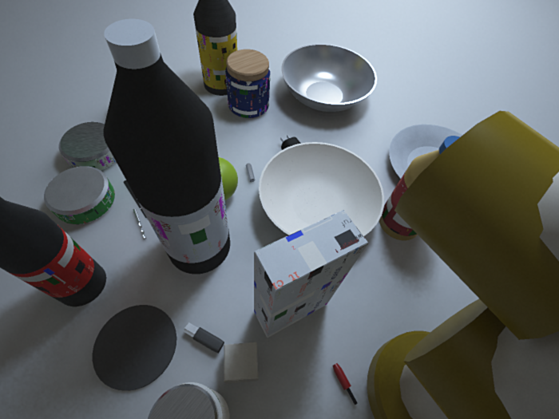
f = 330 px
Input: Depth reading at the can at pixel (79, 195)? Measure in m. Tell me briefly.
Output: Looks like 0.458 m.
Input: How far into the scene is the bowl at pixel (319, 187), counting from the camera? Measure in m. Tell me briefly.
Output: It's roughly 0.530 m from the lens.
Input: If I drew a straight line from the point at (512, 170) to the point at (451, 411), how long would it be? Measure in m. Tell me briefly.
Output: roughly 0.186 m
